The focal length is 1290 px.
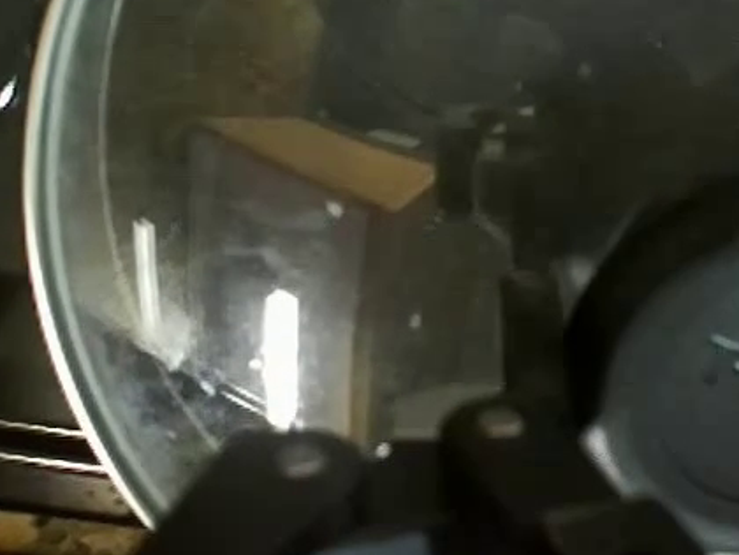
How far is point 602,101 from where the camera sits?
0.605 ft

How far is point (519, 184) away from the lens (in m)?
0.186

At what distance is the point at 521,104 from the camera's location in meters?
0.186

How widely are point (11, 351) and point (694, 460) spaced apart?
0.230 metres

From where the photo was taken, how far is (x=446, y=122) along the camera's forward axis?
188 millimetres

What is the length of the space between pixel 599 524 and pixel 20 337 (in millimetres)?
269

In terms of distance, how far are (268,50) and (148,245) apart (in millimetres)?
34

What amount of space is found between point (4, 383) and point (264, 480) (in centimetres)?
25.2

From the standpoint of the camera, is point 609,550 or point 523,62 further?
point 523,62

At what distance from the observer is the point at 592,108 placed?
0.184 meters

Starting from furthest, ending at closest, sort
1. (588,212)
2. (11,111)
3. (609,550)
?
1. (11,111)
2. (588,212)
3. (609,550)

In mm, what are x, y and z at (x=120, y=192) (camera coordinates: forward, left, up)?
(196, 36, 13)

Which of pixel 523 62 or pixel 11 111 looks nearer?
pixel 523 62

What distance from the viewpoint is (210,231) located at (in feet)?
0.642

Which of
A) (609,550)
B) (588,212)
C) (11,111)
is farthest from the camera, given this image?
(11,111)

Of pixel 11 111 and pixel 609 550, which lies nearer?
pixel 609 550

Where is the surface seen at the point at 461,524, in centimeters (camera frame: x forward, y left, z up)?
(11.7, -0.9, -2.2)

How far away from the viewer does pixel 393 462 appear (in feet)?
0.418

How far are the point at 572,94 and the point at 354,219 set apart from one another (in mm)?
37

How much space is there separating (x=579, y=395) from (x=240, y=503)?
0.207 feet

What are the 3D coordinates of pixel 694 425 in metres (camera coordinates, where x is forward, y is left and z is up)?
(0.159, -0.041, -0.019)

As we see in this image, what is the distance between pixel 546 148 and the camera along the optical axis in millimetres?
185

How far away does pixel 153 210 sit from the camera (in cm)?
19.6
